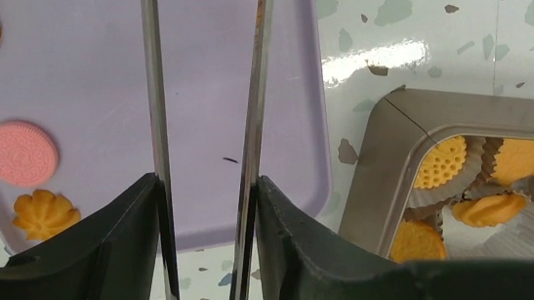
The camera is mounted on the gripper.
[request] Looking at this image, would you say the lilac tray at (66, 71) sits within 60 mm of the gripper's fingertips in a direct line? Return a boolean.
[reply] false
[request] Does steering the gripper right carry it away from the orange cookie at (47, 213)? Return a boolean.
[reply] true
[request] To avoid the pink round, does the gripper go right or left?
[reply] right
[request] In the camera image, is the pink round up or down from the orange cookie?
[reply] up
